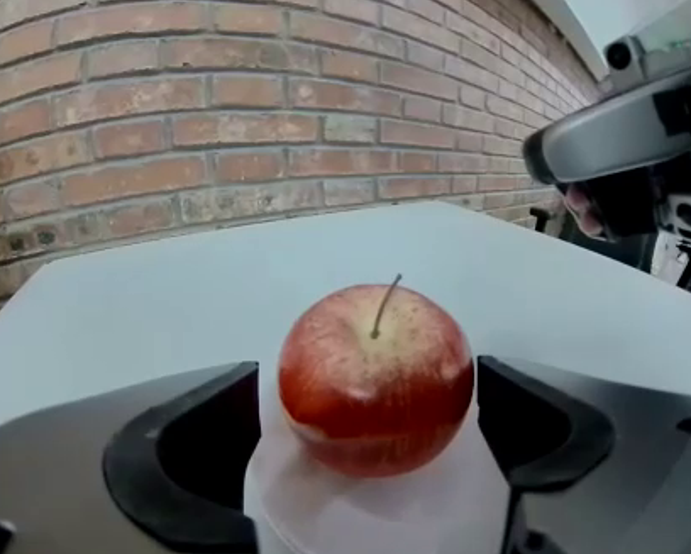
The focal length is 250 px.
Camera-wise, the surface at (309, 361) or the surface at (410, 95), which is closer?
The surface at (309, 361).
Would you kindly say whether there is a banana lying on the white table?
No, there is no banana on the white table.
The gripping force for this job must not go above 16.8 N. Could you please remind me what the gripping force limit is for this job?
The gripping force limit is 16.8 N.
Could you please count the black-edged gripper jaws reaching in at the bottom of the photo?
There are two black-edged gripper jaws at the bottom of the photo.
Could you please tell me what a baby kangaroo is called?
A joey
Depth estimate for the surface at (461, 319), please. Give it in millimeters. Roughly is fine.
205 mm.
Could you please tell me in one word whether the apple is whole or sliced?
Whole
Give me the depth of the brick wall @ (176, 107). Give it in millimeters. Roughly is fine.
286 mm.
